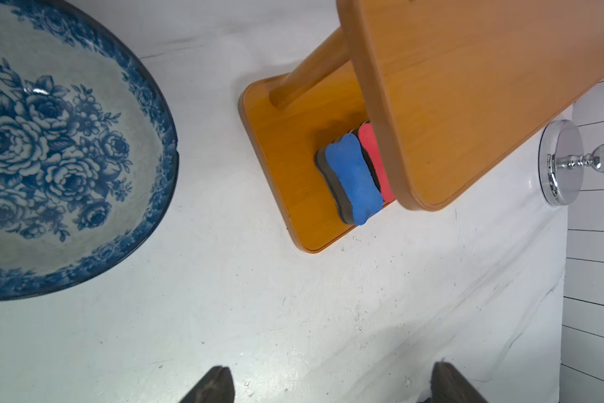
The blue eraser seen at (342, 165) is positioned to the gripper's right.
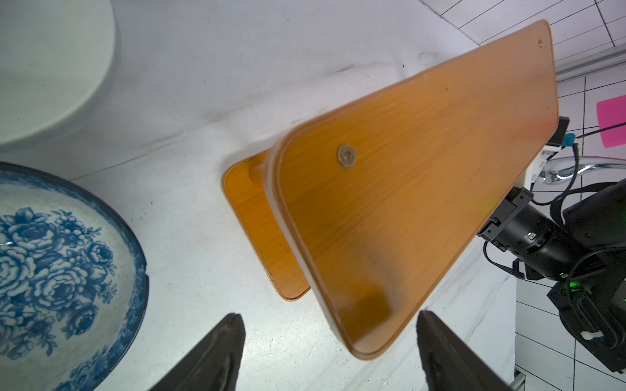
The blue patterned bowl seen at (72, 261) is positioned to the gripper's left.
